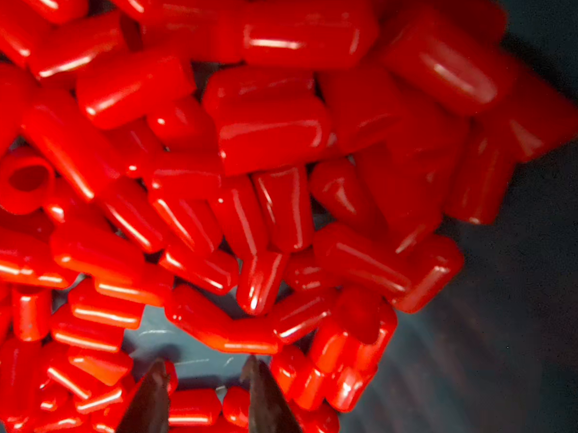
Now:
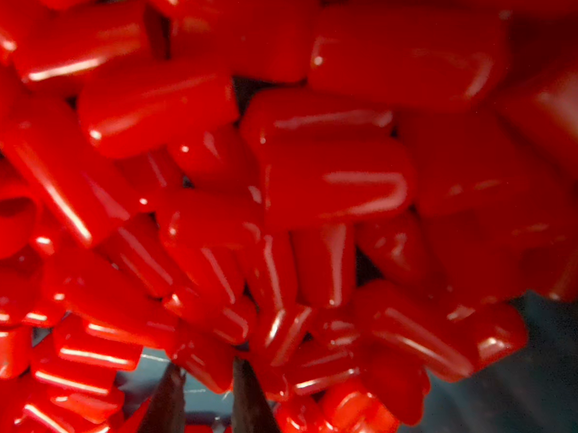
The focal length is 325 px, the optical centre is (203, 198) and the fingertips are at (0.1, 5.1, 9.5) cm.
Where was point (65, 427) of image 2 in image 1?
[83, 389]
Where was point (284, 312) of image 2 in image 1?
[258, 259]
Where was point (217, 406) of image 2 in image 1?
[220, 370]
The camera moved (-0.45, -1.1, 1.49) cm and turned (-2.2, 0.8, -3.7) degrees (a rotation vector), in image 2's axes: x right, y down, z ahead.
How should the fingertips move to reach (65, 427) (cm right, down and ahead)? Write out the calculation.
In image 1: (83, 389)
Lens distortion: small
Without the rotation = (83, 389) rotated by (2.2, -0.8, 3.7) degrees = (69, 365)
Parallax in y = 365 - 427 = -62 px
Pixels from centre = 365 - 198 = 167 px
Depth = (focal length * move down - pixels from centre * move ahead) / parallax = (325 * (-1.1) - 167 * 1.49) / (-62) = (-357.5 - 248.83) / (-62) = -606.33 / (-62) = 9.8 cm
Right of the camera ~ -4.2 cm
Down from the camera ~ 6.5 cm
From the fingertips = (right, down, depth) - fingertips = (-4.2, 6.5, 9.8) - (0.1, 5.1, 9.5) = (-4.3, 1.4, 0.3) cm
Between the fingers? maybe
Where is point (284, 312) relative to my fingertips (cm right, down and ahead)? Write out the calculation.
In image 1: (258, 259)
Lens distortion: small
Without the rotation = (258, 259) rotated by (2.2, -0.8, 3.7) degrees = (249, 249)
Parallax in y = 249 - 312 = -63 px
Pixels from centre = 249 - 198 = 51 px
Depth = (focal length * move down - pixels from centre * move ahead) / parallax = (325 * (-1.1) - 51 * 1.49) / (-63) = (-357.5 - 75.99) / (-63) = -433.49 / (-63) = 6.9 cm
Right of the camera = (x - centre x) * depth / focal length = (284 - 203) * 6.9 / 325 = 1.7 cm
Down from the camera = (y - centre y) * depth / focal length = (312 - 198) * 6.9 / 325 = 2.4 cm
From the fingertips = (right, down, depth) - fingertips = (1.7, 2.4, 6.9) - (0.1, 5.1, 9.5) = (1.6, -2.7, -2.6) cm
Between the fingers? no
